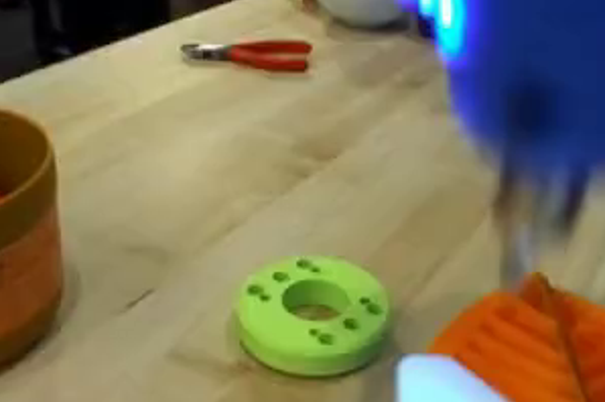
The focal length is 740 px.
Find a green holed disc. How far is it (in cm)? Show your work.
Location: (313, 311)
Edge pixels: (236, 315), (388, 315)
Apparent span = 388 - 236 = 152 px
Real span: about 8.4 cm
Depth = focal length * real span / apparent span = 740 * 8.4 / 152 = 40.9 cm
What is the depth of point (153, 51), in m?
0.764
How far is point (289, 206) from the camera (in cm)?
54.0
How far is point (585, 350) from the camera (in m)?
0.139
